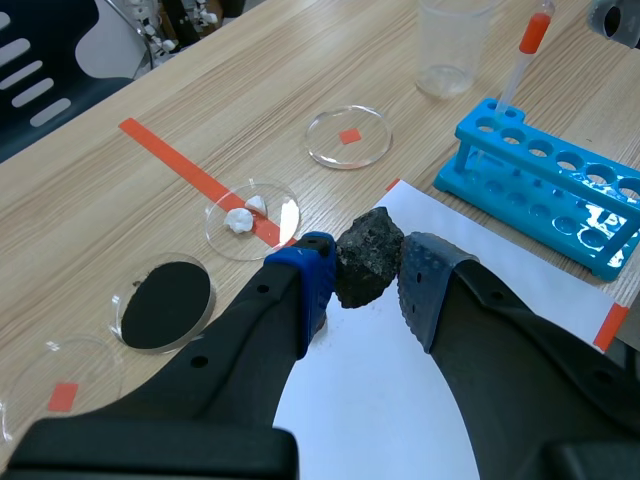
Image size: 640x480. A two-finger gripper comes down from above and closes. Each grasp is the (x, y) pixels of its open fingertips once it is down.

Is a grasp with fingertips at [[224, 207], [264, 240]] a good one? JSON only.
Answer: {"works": true}

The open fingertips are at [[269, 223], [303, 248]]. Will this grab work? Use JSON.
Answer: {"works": false, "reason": "misses"}

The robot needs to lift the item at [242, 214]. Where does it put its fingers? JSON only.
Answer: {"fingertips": [[232, 201], [253, 250]]}

